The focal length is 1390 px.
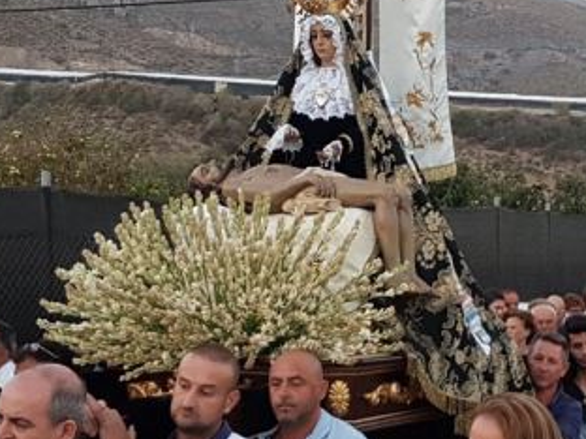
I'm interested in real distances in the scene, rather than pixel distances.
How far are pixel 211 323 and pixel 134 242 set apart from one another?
0.53 meters

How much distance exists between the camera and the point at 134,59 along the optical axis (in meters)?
73.9

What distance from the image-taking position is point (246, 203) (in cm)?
721

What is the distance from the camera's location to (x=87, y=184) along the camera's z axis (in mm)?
19766

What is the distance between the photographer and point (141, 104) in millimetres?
50652

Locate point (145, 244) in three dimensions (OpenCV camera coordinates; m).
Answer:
(-0.61, 0.10, 5.73)

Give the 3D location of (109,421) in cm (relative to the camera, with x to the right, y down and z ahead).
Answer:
(-51, 56, 386)

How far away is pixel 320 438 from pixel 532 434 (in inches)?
55.2

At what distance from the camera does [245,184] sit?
24.0 feet

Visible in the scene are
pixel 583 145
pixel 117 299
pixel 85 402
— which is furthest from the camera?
pixel 583 145

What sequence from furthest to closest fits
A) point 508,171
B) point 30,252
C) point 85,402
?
point 508,171 → point 30,252 → point 85,402

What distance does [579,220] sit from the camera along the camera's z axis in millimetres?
24087

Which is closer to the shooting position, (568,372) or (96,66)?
(568,372)

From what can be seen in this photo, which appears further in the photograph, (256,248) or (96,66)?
(96,66)

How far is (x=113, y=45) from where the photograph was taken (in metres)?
75.8

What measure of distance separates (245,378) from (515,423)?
205cm

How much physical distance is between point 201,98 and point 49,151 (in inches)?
1219

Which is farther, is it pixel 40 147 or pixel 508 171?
pixel 508 171

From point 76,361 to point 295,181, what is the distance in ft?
6.14

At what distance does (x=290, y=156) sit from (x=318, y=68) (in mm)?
540

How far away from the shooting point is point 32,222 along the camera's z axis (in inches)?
420

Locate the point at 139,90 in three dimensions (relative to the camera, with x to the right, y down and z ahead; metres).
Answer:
(-5.63, -4.73, 51.42)

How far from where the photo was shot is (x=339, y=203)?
7.00m
